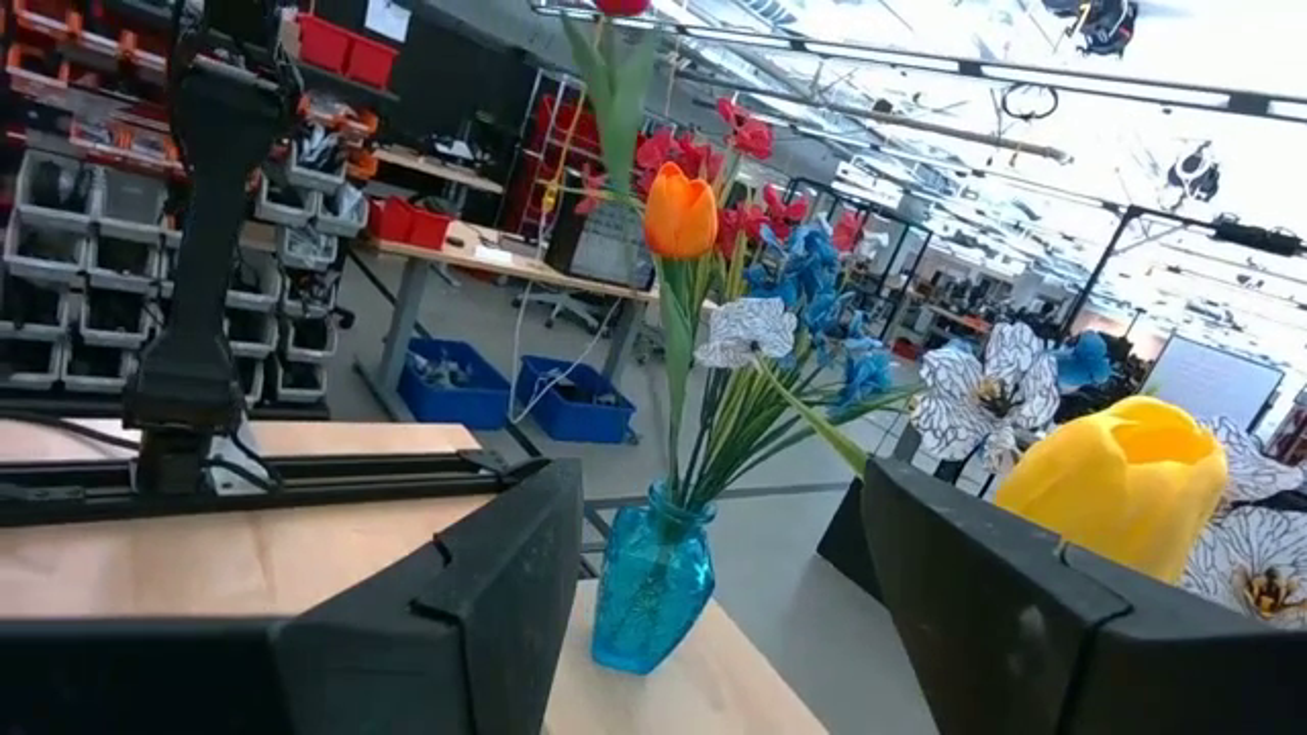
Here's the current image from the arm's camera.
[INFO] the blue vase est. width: 7.1 centimetres
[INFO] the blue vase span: 11.6 centimetres
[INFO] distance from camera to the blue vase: 41.7 centimetres
